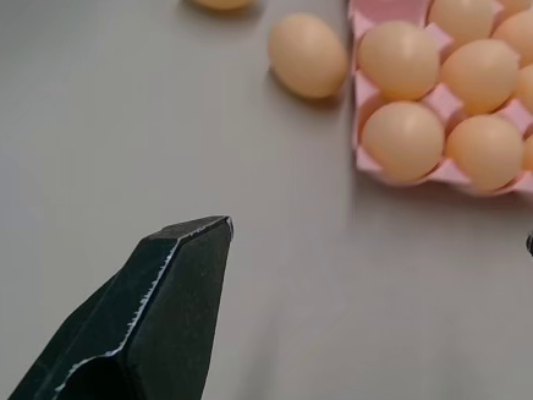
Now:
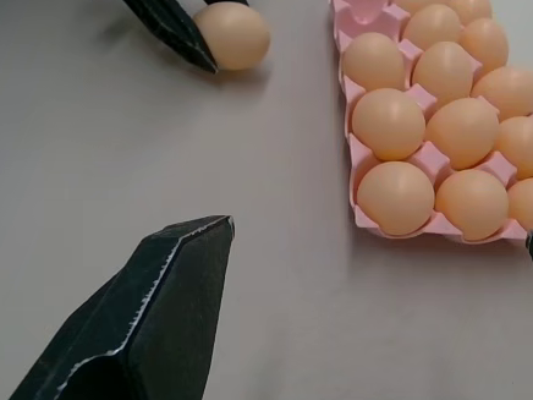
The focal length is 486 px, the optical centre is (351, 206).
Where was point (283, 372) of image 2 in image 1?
[273, 316]
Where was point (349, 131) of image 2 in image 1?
[356, 68]
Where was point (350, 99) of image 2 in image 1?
[359, 35]
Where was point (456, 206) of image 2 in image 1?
[467, 154]
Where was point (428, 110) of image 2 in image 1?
[443, 51]
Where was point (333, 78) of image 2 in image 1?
[342, 11]
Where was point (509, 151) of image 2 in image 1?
[528, 98]
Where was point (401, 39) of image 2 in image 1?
out of view
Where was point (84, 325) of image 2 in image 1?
on the gripper
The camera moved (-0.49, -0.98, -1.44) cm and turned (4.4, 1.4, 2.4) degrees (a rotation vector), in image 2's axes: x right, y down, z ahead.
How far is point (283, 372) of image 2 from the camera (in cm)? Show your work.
Match in image 1: (273, 316)
Lens distortion: small
With the camera's turn undone = (273, 316) rotated by (-4.4, -1.4, -2.4) degrees = (265, 360)
Parallax in x = 265 - 283 = -18 px
Pixels from centre = 265 - 351 = -86 px
Depth = (focal length · move right - pixels from centre · move ahead) / parallax = (486 · (-0.49) - (-86) · (-1.44)) / (-18) = (-238.14 - 123.84) / (-18) = -361.98 / (-18) = 20.1 cm
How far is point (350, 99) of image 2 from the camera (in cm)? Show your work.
Match in image 1: (359, 35)
Lens distortion: small
With the camera's turn undone = (359, 35) rotated by (-4.4, -1.4, -2.4) degrees = (341, 76)
Parallax in y = 76 - 99 = -23 px
Pixels from centre = 76 - 206 = -130 px
Depth = (focal length · move down - pixels from centre · move ahead) / parallax = (486 · (-0.98) - (-130) · (-1.44)) / (-23) = (-476.28 - 187.2) / (-23) = -663.48 / (-23) = 28.8 cm
